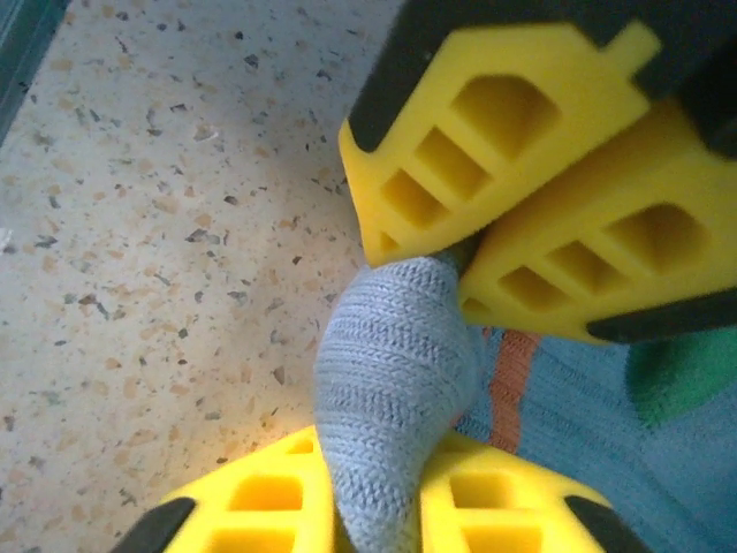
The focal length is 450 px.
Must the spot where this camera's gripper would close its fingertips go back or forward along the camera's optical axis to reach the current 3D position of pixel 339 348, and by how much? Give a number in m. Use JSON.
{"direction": "back", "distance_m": 0.017}

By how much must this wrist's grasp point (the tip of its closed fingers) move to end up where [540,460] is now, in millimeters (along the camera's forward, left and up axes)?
(25, -44, -13)

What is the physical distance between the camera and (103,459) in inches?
3.19

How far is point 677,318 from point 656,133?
0.084ft

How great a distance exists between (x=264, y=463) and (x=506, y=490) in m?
0.04

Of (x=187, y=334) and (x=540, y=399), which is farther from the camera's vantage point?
(x=540, y=399)

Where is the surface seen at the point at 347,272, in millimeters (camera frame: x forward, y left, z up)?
(107, 5, 2)

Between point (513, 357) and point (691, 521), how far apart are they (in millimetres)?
84

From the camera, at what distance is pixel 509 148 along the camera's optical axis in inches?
2.12

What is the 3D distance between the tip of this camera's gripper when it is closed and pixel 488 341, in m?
0.04

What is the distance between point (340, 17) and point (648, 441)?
151mm

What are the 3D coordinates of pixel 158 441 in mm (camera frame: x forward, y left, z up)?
(85, 40, -31)

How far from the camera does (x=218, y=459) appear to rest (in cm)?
8.9

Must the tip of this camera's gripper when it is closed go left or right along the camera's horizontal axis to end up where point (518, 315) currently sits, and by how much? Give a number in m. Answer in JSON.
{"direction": "right", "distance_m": 0.024}

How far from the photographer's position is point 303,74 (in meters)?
0.11

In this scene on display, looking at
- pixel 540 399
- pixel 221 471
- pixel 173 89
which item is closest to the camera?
pixel 221 471

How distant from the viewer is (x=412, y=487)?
0.219ft

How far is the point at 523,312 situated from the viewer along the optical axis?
7.7cm

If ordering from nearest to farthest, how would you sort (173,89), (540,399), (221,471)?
(221,471) < (173,89) < (540,399)

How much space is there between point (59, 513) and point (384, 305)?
2.63 inches

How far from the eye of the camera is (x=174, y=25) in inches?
3.88

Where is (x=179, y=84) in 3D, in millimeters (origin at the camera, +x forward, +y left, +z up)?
(97, 41, 43)

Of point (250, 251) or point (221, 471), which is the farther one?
point (250, 251)

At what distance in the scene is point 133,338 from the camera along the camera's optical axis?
0.282ft

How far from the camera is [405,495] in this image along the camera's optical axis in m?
0.07

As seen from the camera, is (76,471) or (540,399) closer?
(76,471)

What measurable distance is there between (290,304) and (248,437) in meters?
0.03
